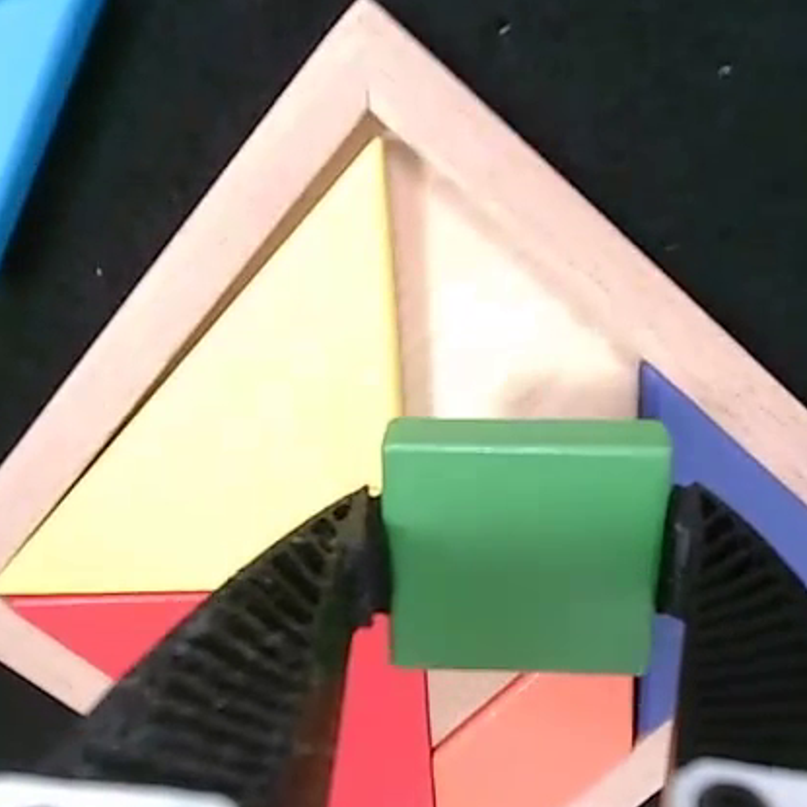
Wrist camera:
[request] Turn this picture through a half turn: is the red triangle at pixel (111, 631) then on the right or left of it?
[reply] right
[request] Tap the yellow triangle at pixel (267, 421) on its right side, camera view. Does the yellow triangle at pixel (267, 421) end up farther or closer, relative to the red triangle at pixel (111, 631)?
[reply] closer
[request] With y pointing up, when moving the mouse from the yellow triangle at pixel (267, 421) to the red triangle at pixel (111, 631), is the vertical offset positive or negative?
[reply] negative
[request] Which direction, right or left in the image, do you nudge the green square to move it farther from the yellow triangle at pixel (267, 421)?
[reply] right
